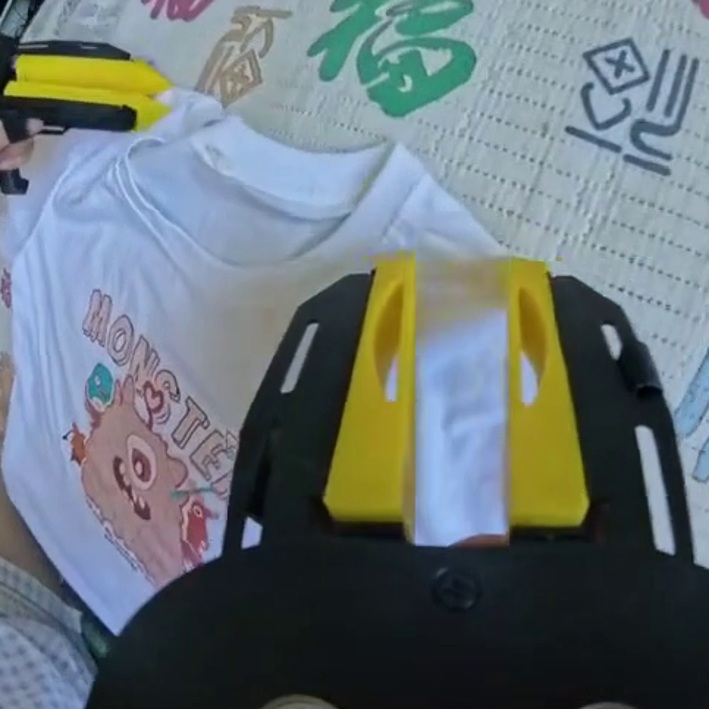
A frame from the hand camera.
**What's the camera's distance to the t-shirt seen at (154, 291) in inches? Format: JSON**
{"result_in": 9.5}

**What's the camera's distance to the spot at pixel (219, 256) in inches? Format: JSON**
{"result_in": 8.3}

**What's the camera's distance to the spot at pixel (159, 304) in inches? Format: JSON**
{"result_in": 9.5}

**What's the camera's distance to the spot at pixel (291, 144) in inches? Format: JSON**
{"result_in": 7.3}

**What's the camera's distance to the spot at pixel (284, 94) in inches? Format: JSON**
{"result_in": 7.2}

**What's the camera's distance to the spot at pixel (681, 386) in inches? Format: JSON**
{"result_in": 4.8}

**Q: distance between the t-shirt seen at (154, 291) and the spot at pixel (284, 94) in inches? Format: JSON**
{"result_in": 5.4}

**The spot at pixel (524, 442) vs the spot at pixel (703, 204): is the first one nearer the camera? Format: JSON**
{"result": true}

